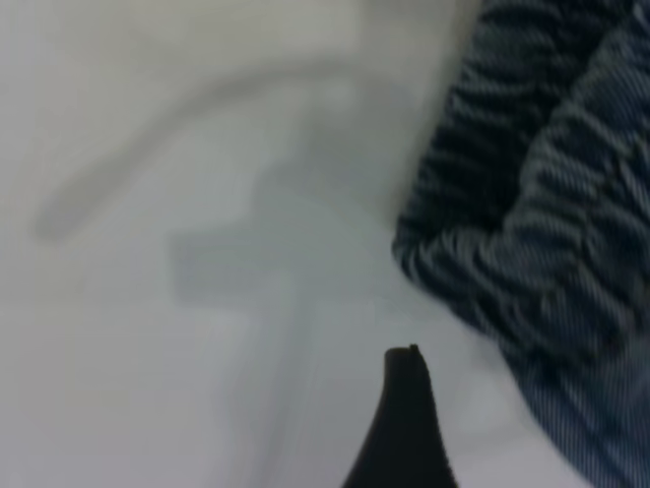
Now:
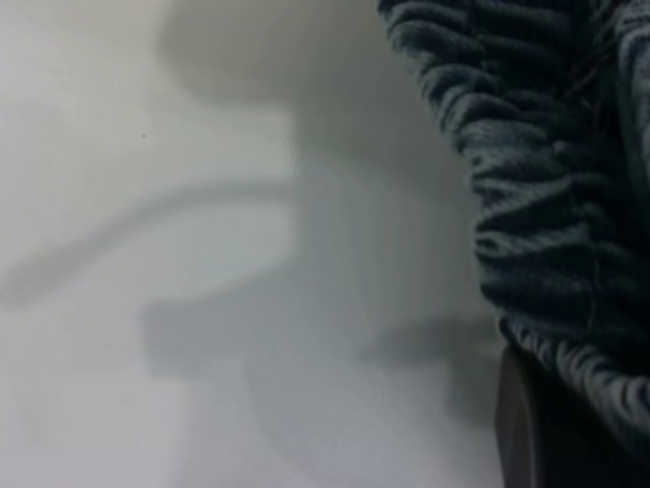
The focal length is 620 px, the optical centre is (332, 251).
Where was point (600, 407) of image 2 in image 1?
on the gripper
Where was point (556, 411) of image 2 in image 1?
on the gripper
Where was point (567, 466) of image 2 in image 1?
on the gripper
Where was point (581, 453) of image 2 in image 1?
on the gripper
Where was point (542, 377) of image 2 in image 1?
on the gripper
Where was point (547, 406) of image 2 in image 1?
on the gripper
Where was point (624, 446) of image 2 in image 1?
on the gripper
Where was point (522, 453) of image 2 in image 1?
on the gripper
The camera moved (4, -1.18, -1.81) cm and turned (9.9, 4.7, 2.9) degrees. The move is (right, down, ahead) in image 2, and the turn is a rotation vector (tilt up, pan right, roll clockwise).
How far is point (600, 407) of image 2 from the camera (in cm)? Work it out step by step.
In image 1: it moves with the camera, so can't triangulate
Depth ≈ 10.3 cm
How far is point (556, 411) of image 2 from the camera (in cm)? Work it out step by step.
In image 1: it moves with the camera, so can't triangulate
Depth ≈ 10.1 cm
